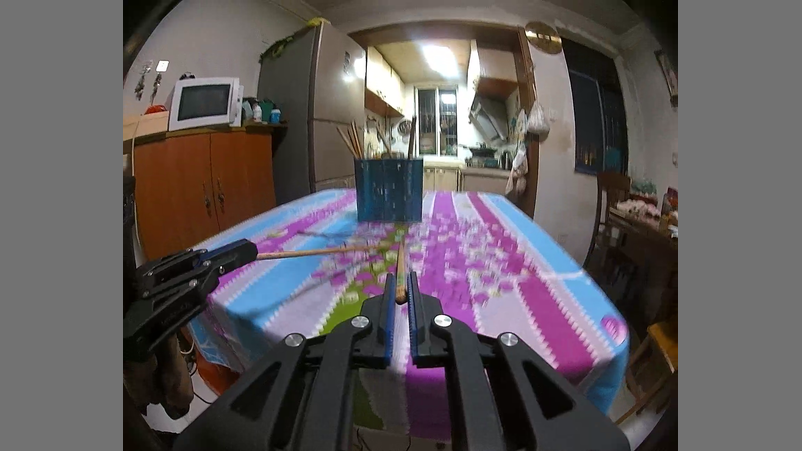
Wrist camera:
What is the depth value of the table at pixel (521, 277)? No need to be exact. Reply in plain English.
Relative to the camera, the table at pixel (521, 277) sits at a depth of 24cm.

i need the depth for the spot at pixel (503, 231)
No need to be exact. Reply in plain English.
The camera is separated from the spot at pixel (503, 231) by 40cm.

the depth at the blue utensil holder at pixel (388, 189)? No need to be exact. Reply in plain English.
The camera sees the blue utensil holder at pixel (388, 189) at a depth of 43cm.

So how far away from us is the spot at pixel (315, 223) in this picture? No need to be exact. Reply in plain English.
In camera coordinates, the spot at pixel (315, 223) has a depth of 46cm.

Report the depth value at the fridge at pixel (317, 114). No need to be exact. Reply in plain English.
The camera is separated from the fridge at pixel (317, 114) by 96cm.

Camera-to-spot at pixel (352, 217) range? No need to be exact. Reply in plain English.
The photo places the spot at pixel (352, 217) at a depth of 50cm.

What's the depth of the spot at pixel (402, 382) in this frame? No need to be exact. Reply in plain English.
From the lens, the spot at pixel (402, 382) is about 13cm away.

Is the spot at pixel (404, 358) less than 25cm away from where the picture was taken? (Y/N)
Y.

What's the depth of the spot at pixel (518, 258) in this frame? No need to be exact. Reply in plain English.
Judging by eye, the spot at pixel (518, 258) is 29cm from the camera.

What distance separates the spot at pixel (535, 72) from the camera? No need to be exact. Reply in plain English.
In this image, the depth of the spot at pixel (535, 72) is roughly 105cm.

